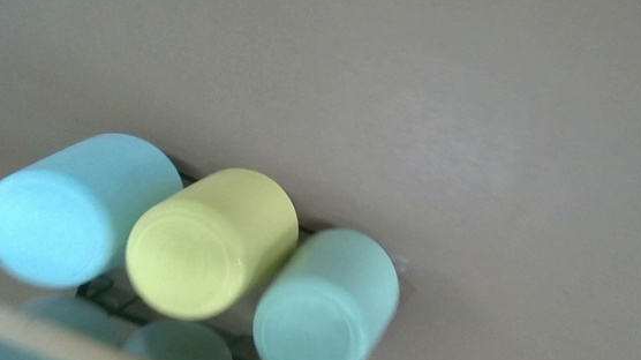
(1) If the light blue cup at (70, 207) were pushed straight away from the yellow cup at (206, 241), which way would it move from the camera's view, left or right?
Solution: Left.
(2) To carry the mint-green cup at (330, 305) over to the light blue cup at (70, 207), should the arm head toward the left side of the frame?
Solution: Yes.
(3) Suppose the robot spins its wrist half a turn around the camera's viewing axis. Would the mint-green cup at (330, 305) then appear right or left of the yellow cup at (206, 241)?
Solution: Left.
